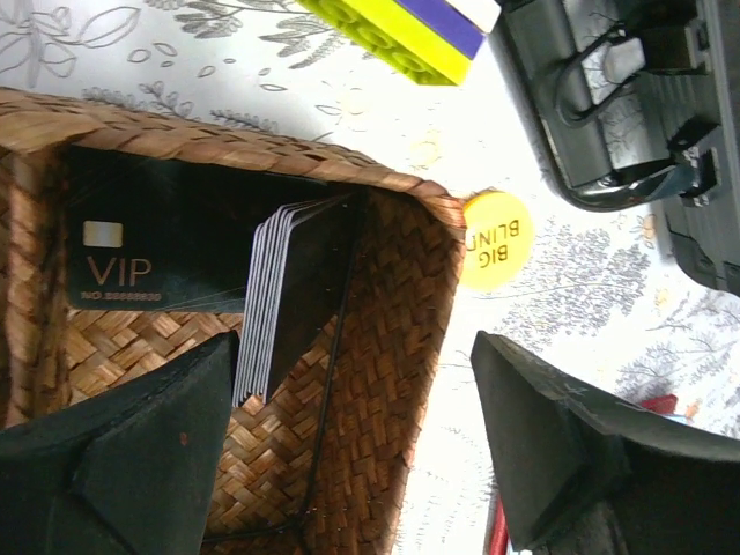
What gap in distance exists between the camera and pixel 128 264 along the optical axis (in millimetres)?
169

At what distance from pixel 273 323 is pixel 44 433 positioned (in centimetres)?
6.9

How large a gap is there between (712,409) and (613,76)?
0.329 m

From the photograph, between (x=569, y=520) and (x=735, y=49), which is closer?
(x=569, y=520)

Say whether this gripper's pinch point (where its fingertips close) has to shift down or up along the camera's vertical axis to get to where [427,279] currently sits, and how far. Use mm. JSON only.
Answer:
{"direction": "up", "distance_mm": 20}

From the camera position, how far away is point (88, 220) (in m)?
0.159

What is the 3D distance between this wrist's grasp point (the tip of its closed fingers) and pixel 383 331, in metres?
0.037

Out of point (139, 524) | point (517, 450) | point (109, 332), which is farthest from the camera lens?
point (109, 332)

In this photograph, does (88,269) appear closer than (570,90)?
Yes

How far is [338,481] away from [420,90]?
17.2 centimetres

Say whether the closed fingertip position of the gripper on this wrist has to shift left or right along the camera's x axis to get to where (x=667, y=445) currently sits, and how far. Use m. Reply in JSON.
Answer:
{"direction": "right", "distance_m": 0.043}

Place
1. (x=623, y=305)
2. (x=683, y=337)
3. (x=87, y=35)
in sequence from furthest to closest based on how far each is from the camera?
(x=683, y=337), (x=623, y=305), (x=87, y=35)

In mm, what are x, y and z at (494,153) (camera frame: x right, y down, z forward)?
(58, -58, 232)

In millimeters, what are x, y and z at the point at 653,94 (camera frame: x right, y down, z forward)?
(134, -86, 234)

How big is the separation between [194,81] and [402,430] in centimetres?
13.9

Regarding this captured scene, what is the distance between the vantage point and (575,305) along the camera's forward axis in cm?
29.3

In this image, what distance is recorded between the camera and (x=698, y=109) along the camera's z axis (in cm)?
22.0

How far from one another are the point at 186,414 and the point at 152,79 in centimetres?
11.8

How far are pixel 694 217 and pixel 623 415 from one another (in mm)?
232

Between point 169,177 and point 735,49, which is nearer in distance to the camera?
point 169,177

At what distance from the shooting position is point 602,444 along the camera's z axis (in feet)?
0.238

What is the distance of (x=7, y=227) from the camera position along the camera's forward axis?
161mm

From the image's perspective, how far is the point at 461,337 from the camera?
0.863ft

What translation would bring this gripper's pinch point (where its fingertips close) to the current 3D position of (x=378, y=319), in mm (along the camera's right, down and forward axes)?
(6, -4, 41)

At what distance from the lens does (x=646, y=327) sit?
1.084 feet

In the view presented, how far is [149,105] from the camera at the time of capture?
167 millimetres

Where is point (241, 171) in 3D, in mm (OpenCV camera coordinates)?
(-45, -37, 173)
